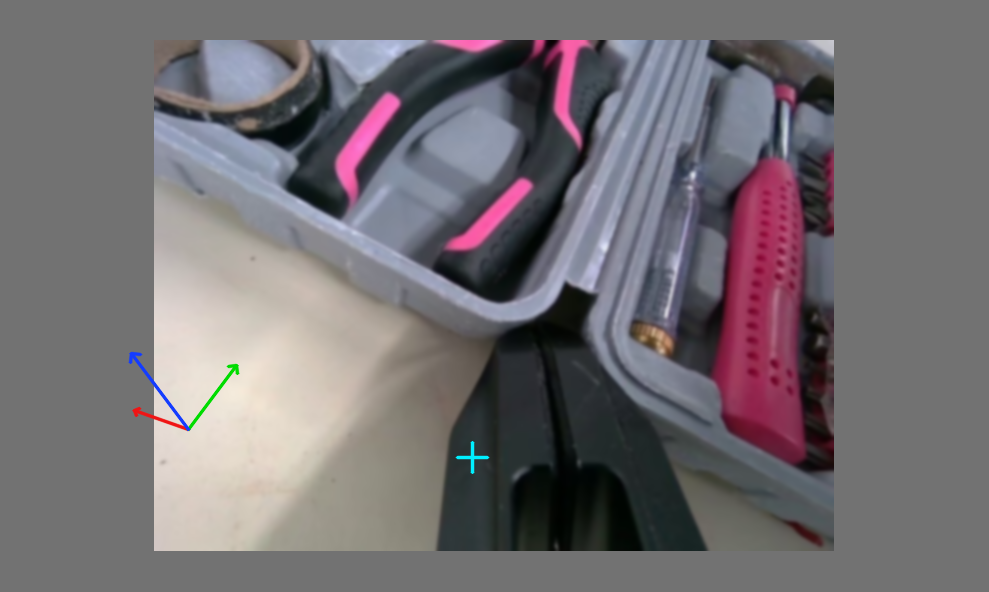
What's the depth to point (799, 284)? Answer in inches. 4.5
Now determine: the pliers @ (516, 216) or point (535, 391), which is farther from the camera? pliers @ (516, 216)
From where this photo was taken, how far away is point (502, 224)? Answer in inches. 3.6
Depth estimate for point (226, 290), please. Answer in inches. 3.6
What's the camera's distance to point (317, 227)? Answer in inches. 3.0
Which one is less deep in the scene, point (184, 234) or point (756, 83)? point (184, 234)
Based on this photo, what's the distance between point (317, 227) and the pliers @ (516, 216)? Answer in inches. 1.6
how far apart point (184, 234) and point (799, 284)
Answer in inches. 6.2
